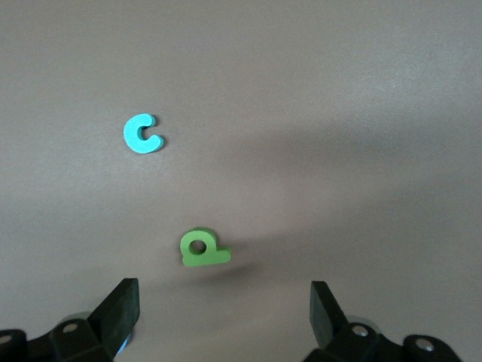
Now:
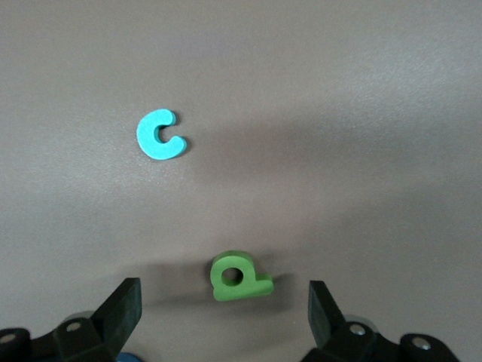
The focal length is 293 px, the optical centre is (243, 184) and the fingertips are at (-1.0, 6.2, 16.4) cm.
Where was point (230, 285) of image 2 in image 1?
[196, 254]
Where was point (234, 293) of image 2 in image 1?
[199, 261]
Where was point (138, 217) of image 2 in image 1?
[124, 199]
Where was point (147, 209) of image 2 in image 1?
[131, 192]
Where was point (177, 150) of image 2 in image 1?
[155, 146]
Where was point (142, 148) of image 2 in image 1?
[128, 144]
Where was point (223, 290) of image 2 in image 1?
[190, 258]
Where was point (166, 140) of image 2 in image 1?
[146, 138]
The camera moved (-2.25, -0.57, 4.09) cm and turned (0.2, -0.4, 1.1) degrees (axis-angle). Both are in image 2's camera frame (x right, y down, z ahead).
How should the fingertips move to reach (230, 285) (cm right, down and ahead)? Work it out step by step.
Match in image 1: (196, 254)
Lens distortion: small
With the camera's turn undone = (196, 254) rotated by (-0.2, 0.4, -1.1) degrees = (199, 256)
Parallax in x = 199 - 230 = -31 px
Pixels from centre = 199 - 243 = -44 px
Depth = (focal length * move right - pixels from centre * move ahead) / parallax = (293 * (-2.25) - (-44) * 4.09) / (-31) = (-659.25 - (-179.96)) / (-31) = -479.29 / (-31) = 15.5 cm
Right of the camera = (x - centre x) * depth / focal length = (230 - 243) * 15.5 / 293 = -0.7 cm
Down from the camera = (y - centre y) * depth / focal length = (285 - 184) * 15.5 / 293 = 5.3 cm
Offset = (right, down, depth) - fingertips = (-0.7, 5.3, 15.5) - (-1.0, 6.2, 16.4) = (0.3, -0.9, -0.9) cm
Would the fingertips close on that exact spot? yes
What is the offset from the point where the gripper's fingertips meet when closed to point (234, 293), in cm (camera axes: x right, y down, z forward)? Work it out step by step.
Match in image 1: (199, 261)
Lens distortion: small
With the camera's turn undone = (199, 261) rotated by (-0.2, 0.4, -1.1) degrees = (203, 263)
Parallax in x = 203 - 234 = -31 px
Pixels from centre = 203 - 243 = -40 px
Depth = (focal length * move right - pixels from centre * move ahead) / parallax = (293 * (-2.25) - (-40) * 4.09) / (-31) = (-659.25 - (-163.6)) / (-31) = -495.65 / (-31) = 16.0 cm
Right of the camera = (x - centre x) * depth / focal length = (234 - 243) * 16.0 / 293 = -0.5 cm
Down from the camera = (y - centre y) * depth / focal length = (293 - 184) * 16.0 / 293 = 6.0 cm
Offset = (right, down, depth) - fingertips = (-0.5, 6.0, 16.0) - (-1.0, 6.2, 16.4) = (0.5, -0.2, -0.4) cm
Would the fingertips close on that exact spot? yes
